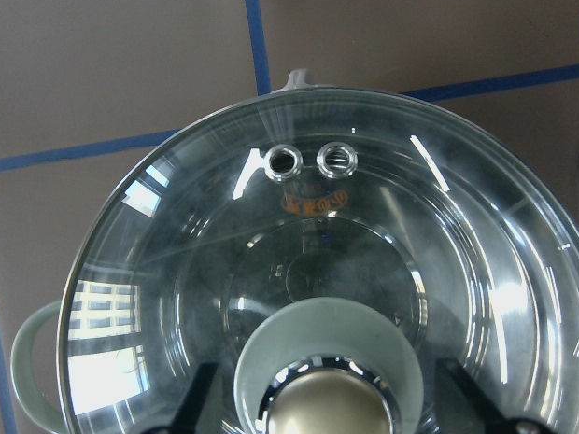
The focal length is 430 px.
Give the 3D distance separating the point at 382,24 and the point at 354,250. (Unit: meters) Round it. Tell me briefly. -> Somewhere around 0.17 m.
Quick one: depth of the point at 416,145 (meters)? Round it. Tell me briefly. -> Maybe 0.20 m.
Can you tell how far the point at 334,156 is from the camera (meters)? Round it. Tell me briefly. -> About 0.21 m.
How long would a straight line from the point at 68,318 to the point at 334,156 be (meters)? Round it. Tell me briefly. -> Roughly 0.14 m in a straight line.
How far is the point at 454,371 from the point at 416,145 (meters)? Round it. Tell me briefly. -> Around 0.10 m.
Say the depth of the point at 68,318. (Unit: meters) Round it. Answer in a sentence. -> It's 0.20 m away.
